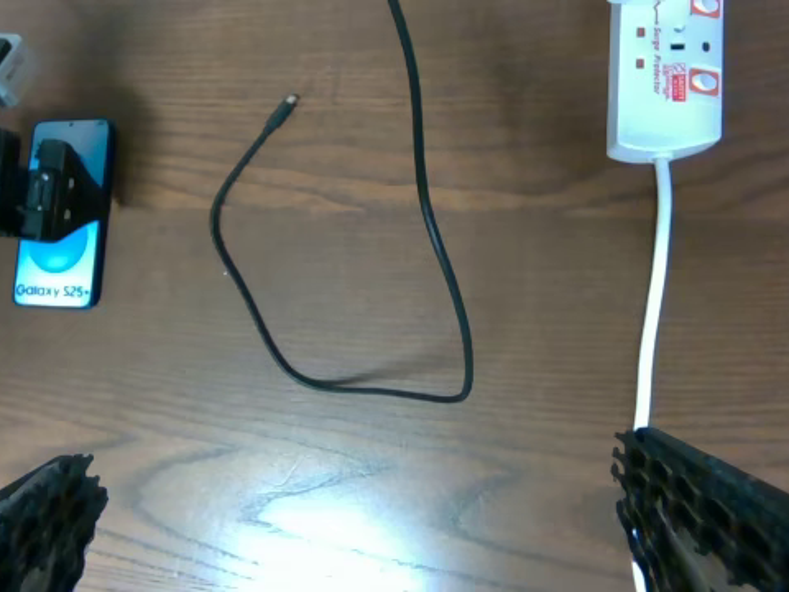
If this photo were mirrored side-to-side, on which side of centre would the phone be: left or right?
Right
Would the phone be in the half of this photo touching the neighbouring image if the neighbour went on the right?
No
Suppose another picture is butted against this photo's left edge. Is the outlet nearer that shared border than the opposite edge?
No
To centre the outlet in view, should the wrist camera pan left or right?
Right
